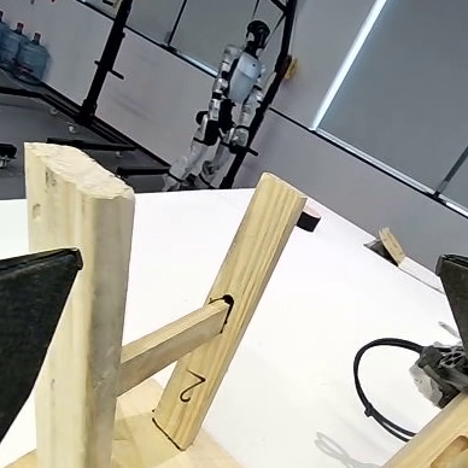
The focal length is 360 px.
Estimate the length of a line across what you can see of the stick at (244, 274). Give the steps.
True span ≈ 20.0 cm
Edge pixels: (170, 438), (286, 183)
Span in pixels = √((286 − 170)² + (438 − 183)²) = 280 px
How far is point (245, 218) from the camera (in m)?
0.239
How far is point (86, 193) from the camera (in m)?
0.094
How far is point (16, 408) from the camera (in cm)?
7.5
